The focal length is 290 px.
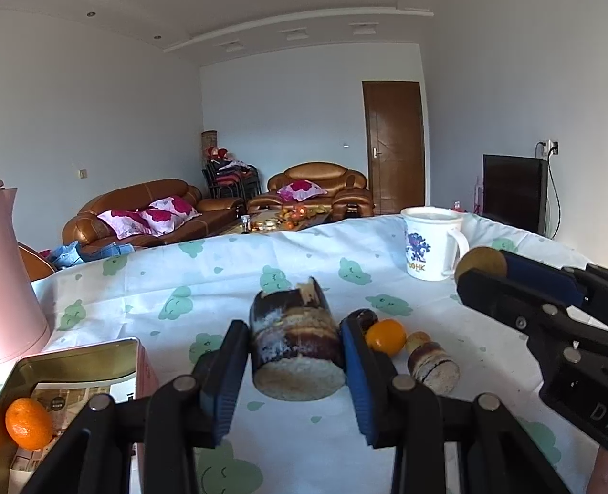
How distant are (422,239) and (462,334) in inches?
6.25

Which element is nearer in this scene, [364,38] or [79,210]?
[79,210]

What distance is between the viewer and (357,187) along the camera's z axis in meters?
3.757

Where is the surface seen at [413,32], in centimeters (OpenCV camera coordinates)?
(158.8, -306.9, 311.6)

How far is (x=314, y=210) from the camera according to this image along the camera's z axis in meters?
2.603

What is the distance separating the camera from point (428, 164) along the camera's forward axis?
4.010 meters

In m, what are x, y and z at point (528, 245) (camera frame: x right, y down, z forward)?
(0.369, -0.005, 0.376)

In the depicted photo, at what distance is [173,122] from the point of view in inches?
142.18

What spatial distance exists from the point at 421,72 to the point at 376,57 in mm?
711

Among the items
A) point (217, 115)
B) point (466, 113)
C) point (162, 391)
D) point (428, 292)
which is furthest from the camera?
point (217, 115)

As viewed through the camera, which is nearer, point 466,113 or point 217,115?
point 466,113

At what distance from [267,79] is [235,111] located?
733 millimetres

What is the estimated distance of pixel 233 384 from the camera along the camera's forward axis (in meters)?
0.086

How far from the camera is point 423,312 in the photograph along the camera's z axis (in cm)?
32.2

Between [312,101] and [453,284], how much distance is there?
14.016 feet

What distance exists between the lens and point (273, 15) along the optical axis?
2862 mm

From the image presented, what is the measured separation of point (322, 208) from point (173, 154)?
2.291m

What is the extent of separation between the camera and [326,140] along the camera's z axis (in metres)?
4.144

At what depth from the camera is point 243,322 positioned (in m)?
0.113

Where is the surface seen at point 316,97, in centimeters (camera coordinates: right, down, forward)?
(20.4, -225.0, 399.0)

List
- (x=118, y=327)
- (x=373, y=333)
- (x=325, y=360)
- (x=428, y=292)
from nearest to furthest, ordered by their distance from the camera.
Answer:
(x=325, y=360), (x=373, y=333), (x=118, y=327), (x=428, y=292)

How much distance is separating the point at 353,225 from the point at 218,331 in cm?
30.2
